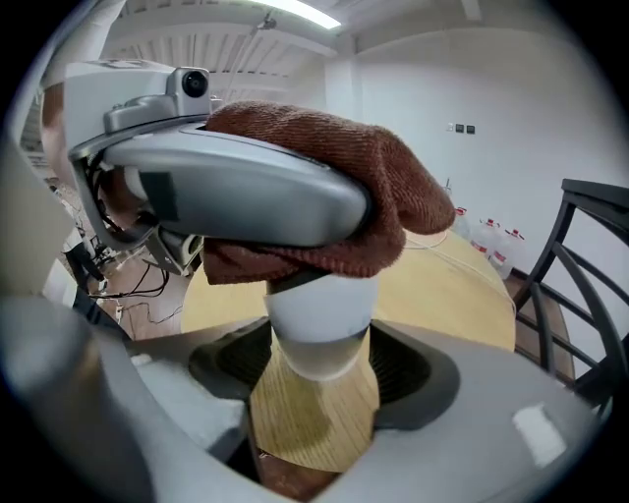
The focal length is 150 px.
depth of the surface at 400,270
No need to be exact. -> I'd estimate 8 inches.
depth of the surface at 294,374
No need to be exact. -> I'd estimate 4 inches.
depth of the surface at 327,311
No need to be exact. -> I'd estimate 2 inches.
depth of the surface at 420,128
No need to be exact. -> I'd estimate 46 inches.
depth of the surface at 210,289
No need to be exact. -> I'd estimate 7 inches.
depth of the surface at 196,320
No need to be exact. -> I'd estimate 6 inches.
